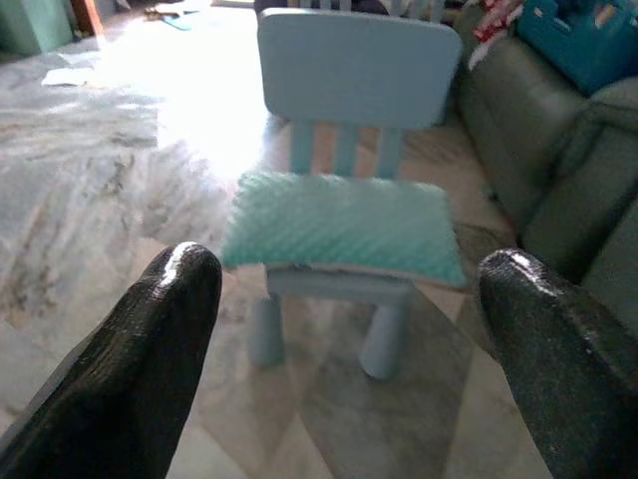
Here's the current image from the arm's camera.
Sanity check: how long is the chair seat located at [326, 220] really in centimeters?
Roughly 41.5 cm.
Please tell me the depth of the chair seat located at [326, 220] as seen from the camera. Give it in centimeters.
Roughly 73.4 cm.
